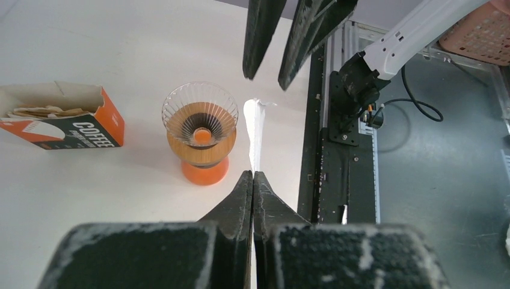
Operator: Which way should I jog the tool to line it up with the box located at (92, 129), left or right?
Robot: left
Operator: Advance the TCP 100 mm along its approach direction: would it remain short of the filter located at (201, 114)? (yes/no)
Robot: Yes
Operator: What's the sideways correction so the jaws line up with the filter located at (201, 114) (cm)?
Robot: 8.0 to the left
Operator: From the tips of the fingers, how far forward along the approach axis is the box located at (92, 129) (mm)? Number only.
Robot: 197
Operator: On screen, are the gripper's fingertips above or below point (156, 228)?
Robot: Above
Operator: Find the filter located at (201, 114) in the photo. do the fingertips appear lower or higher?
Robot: Lower
